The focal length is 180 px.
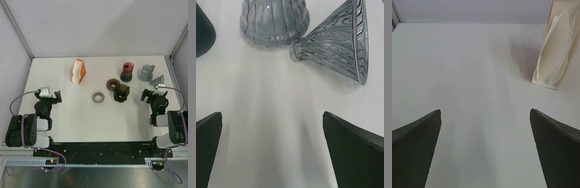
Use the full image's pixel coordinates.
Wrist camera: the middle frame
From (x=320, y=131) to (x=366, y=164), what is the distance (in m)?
0.126

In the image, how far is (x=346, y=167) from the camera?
0.345 feet

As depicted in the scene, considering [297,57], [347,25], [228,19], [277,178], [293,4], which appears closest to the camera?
[277,178]

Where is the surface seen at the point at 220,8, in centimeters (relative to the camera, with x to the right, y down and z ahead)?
(-13.1, -16.2, 32.0)

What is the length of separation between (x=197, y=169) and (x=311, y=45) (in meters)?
0.198

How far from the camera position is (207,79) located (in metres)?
0.241

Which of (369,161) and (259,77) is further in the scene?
(259,77)

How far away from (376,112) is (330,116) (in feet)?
0.379

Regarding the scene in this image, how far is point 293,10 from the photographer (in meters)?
0.237

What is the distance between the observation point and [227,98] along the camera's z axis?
227 mm

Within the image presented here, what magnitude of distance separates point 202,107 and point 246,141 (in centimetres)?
7.7

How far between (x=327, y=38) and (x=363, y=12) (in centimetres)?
4.7

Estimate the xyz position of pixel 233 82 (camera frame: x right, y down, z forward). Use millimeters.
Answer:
(-79, -17, 240)

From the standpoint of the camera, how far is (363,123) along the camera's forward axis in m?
0.215

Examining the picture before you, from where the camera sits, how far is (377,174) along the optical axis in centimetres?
7.5

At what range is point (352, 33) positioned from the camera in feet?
0.659

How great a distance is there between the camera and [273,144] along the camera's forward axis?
0.200 m

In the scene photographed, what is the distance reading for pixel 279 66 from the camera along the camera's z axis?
0.254 m

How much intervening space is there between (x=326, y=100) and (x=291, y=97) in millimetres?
45

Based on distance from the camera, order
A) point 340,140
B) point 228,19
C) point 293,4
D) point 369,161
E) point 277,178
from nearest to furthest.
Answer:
point 369,161 < point 340,140 < point 277,178 < point 293,4 < point 228,19

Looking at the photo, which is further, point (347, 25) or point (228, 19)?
point (228, 19)

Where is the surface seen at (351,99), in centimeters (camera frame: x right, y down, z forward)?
(7.8, 0.7, 23.0)

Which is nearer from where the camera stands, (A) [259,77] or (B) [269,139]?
(B) [269,139]
